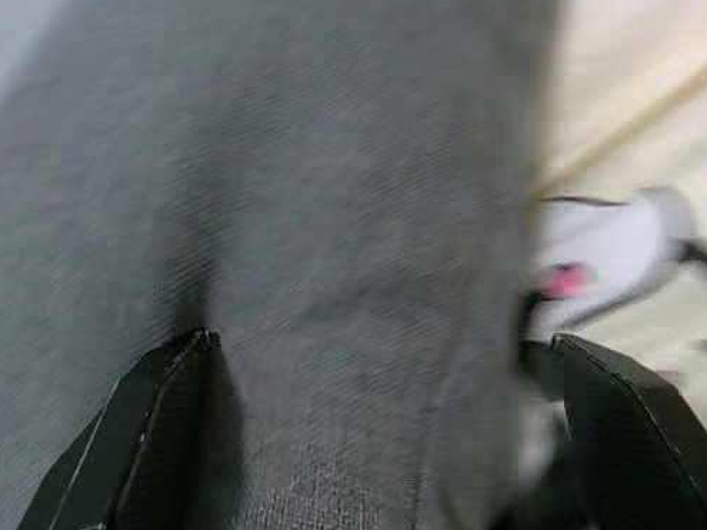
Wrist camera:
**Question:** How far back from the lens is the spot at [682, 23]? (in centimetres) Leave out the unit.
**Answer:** 21.4

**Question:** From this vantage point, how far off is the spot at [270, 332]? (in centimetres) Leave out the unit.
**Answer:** 10.6

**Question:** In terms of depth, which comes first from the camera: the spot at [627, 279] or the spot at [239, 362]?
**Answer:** spot at [239, 362]

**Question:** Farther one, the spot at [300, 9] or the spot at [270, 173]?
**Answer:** spot at [300, 9]

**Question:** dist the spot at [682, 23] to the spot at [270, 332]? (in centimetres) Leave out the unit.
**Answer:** 20.0

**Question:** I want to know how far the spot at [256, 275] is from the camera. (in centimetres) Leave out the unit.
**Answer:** 10.9

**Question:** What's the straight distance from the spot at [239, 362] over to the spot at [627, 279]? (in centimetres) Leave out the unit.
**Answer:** 11.3

